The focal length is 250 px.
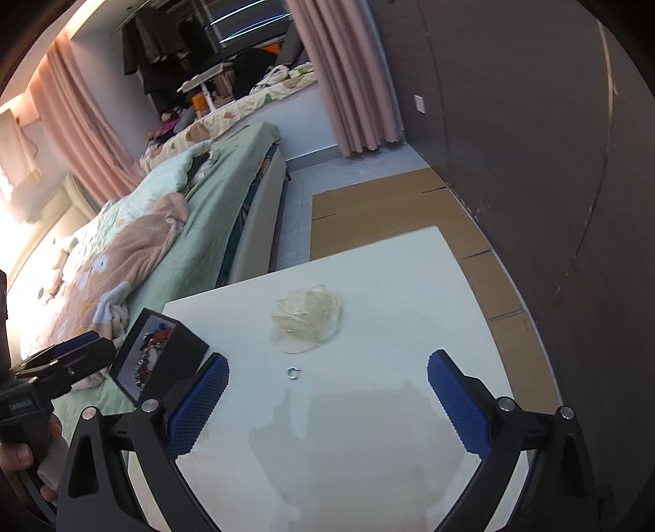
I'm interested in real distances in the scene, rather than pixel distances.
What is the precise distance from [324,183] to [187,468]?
57.59 inches

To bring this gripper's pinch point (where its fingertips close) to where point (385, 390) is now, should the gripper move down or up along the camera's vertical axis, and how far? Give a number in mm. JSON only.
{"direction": "down", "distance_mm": 55}

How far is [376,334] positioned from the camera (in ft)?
0.755

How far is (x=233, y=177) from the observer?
779mm

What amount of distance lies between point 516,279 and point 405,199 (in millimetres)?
629

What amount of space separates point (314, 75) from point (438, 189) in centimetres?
103.7

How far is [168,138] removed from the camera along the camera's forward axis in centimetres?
166.6

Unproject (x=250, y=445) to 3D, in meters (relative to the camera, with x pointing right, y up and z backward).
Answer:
(-0.073, -0.156, -0.193)

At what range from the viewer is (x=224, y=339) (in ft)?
0.945

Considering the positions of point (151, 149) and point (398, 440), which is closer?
point (398, 440)

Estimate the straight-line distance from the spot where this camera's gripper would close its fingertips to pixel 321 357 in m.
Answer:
0.112

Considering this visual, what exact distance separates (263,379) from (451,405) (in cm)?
20.2

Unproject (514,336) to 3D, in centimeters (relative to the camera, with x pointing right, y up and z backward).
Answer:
(52.7, -15.6, -55.2)

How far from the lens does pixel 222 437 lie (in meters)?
0.203

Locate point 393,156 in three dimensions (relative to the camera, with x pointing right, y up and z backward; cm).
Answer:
(41.6, 77.6, -140.8)

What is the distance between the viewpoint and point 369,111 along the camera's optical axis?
1.258 meters

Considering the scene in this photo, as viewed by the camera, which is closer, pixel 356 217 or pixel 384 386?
pixel 384 386

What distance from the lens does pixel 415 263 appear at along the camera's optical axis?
26.5 cm

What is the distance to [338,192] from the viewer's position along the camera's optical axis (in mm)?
1310

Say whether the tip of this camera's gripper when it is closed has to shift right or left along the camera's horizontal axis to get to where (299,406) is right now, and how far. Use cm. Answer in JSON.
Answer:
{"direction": "left", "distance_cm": 2.6}

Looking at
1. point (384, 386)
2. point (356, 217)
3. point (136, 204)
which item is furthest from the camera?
point (356, 217)

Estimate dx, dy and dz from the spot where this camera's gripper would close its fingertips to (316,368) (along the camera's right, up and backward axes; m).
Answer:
(-0.012, -0.046, -0.099)

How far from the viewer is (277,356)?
0.250m

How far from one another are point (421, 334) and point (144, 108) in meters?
2.906

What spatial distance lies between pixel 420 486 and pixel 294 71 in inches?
72.41

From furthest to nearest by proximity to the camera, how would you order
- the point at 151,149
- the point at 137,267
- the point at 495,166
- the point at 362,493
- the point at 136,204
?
the point at 151,149 → the point at 136,204 → the point at 495,166 → the point at 137,267 → the point at 362,493
